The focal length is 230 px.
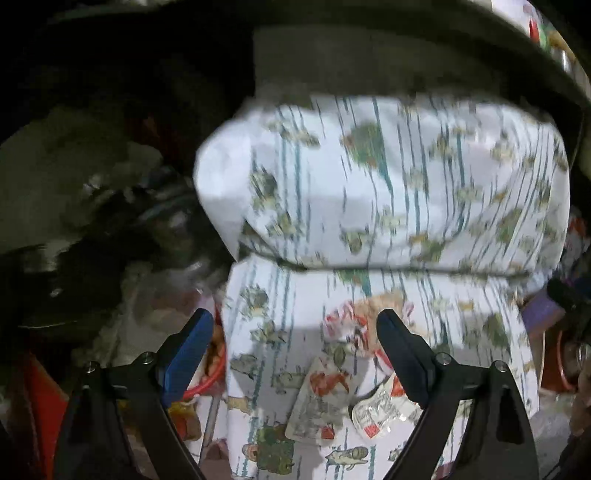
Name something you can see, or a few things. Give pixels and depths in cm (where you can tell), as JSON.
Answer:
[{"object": "red-rimmed bowl", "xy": [209, 383]}, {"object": "trash wrappers", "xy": [325, 398], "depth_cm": 23.8}, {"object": "white printed cloth", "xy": [281, 332], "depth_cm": 31.8}]

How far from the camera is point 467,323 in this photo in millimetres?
296

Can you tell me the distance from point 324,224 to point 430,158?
0.192 metres

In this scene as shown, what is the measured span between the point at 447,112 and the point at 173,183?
1.378ft

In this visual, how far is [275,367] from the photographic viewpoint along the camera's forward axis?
11.04 inches

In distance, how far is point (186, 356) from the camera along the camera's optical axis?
0.080 m

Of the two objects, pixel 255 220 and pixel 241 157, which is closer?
pixel 241 157

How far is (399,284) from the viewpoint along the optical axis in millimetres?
366

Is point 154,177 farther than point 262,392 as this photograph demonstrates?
Yes

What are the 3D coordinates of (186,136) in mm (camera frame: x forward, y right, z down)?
(330, -191, -195)

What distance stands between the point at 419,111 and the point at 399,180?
0.114m

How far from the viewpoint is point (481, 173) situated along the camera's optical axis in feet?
0.722

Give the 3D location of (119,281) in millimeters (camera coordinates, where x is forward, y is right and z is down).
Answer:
(352, -352, 67)

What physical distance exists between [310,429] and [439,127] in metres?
0.437

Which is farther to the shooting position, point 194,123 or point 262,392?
point 194,123

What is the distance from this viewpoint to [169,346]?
0.250ft

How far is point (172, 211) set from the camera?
28.7cm

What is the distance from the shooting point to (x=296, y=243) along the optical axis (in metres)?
0.328
